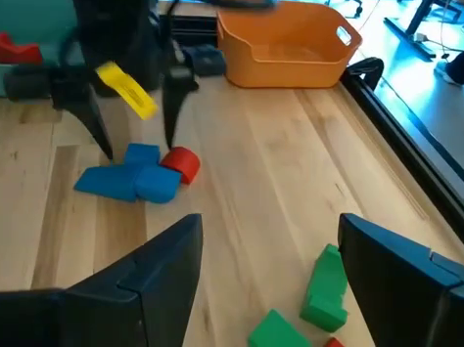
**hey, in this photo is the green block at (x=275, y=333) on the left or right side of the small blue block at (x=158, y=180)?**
right

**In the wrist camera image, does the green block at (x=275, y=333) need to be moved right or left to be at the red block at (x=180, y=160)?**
left

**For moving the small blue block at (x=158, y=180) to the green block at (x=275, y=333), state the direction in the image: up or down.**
down

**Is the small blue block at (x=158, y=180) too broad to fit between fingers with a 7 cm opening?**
No

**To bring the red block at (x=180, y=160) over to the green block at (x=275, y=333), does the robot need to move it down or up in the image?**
down

